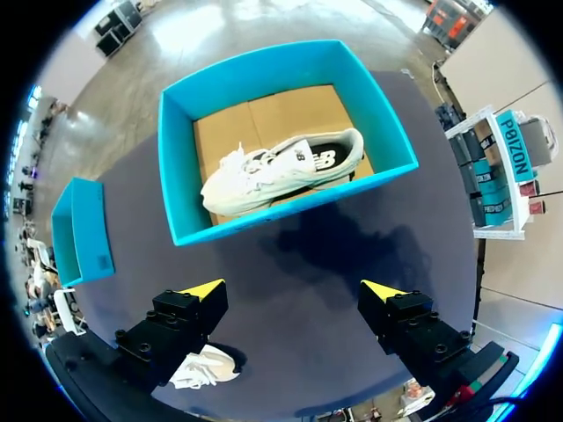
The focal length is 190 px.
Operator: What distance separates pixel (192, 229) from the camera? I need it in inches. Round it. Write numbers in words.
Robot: eleven inches
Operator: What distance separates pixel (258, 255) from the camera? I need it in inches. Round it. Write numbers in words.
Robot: fourteen inches
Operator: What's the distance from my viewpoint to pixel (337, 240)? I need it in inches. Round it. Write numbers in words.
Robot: fourteen inches
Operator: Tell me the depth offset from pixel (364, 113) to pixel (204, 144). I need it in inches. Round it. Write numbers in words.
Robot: two inches
